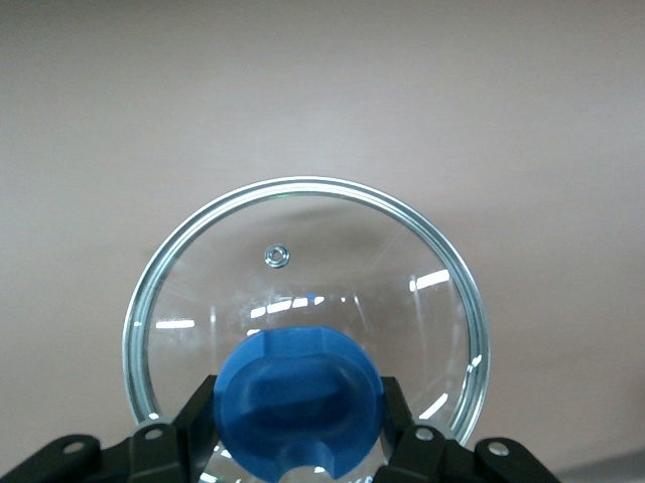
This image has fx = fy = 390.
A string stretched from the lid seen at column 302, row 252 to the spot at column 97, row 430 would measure 26.4 centimeters.
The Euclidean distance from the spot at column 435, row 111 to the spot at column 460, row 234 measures 10.9 centimeters.
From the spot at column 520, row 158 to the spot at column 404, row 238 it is 12.2 centimeters.
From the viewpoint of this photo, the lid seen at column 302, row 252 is 34.4 centimeters away.
